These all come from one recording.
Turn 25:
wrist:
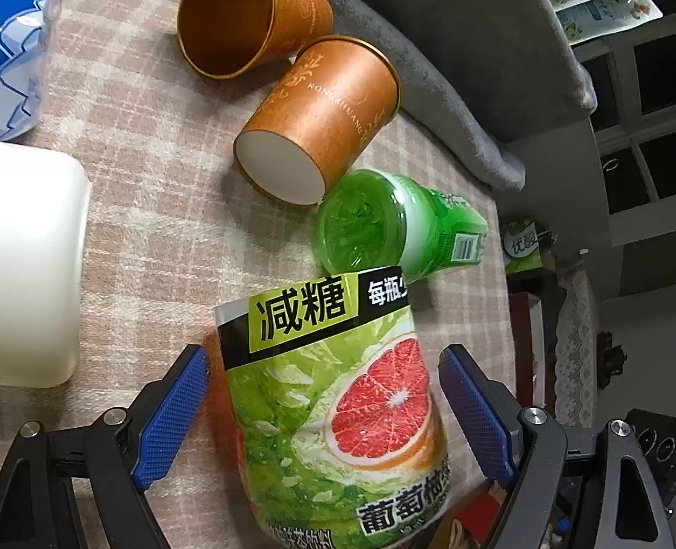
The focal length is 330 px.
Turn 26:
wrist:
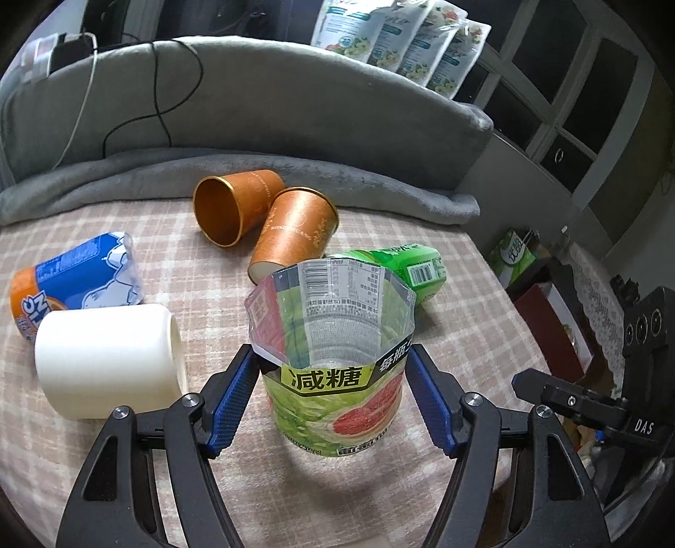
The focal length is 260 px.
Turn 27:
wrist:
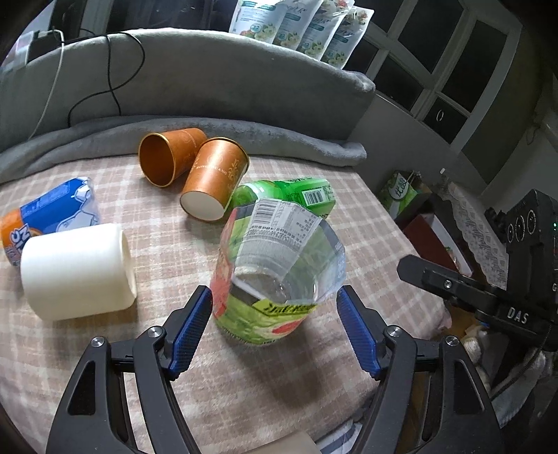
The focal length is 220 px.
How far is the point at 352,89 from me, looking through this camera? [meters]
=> 0.344 meters
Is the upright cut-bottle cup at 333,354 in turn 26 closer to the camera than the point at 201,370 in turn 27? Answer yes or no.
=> yes
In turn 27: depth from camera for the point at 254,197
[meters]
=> 0.196 meters
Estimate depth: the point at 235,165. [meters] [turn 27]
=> 0.229 meters
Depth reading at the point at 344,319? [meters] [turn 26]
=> 0.107 meters
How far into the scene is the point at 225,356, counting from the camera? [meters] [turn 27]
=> 0.152 meters
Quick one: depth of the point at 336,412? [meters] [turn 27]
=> 0.140 meters
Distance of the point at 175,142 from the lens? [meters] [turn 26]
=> 0.243 meters
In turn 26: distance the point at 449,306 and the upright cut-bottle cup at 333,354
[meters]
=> 0.231 meters
